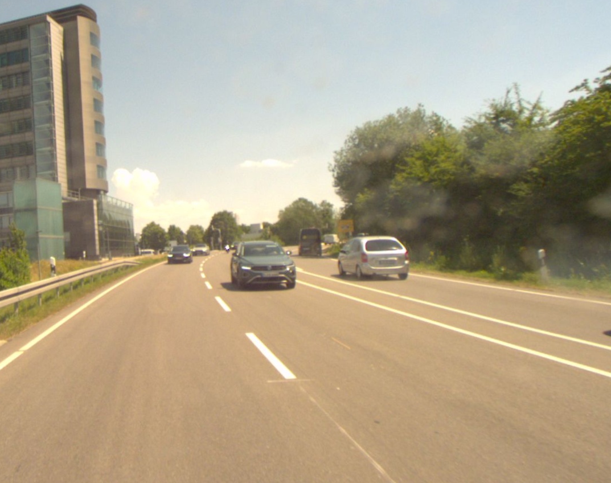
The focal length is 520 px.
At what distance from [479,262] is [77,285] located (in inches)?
649

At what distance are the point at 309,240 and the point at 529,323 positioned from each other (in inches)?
1490

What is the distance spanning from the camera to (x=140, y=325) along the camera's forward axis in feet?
33.5

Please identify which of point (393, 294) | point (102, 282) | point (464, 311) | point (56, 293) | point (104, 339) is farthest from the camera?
point (102, 282)

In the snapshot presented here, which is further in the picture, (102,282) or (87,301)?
(102,282)

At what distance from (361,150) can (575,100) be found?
27.2 metres

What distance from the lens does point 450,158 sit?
33364mm

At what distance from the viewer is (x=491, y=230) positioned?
30818mm

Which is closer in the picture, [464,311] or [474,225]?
[464,311]

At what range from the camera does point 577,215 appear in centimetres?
2283

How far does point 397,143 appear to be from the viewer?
146 ft

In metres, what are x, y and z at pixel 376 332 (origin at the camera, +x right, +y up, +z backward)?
(1.09, -1.60, -9.83)

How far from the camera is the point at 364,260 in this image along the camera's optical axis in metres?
19.5

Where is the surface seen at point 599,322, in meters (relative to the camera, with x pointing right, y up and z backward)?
(4.88, -1.44, -11.06)

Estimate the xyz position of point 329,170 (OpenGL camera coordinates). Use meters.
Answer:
(1.52, 6.35, -48.81)

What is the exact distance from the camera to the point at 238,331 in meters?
9.52

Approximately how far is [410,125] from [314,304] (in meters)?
36.3

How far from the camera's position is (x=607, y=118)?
19.1m

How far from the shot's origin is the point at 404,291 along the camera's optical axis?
16293 mm

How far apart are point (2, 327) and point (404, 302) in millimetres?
9368

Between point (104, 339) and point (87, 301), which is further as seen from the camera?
point (87, 301)

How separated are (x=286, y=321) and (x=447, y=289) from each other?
7562 millimetres

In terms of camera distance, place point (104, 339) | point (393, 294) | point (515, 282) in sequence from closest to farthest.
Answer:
point (104, 339) < point (393, 294) < point (515, 282)
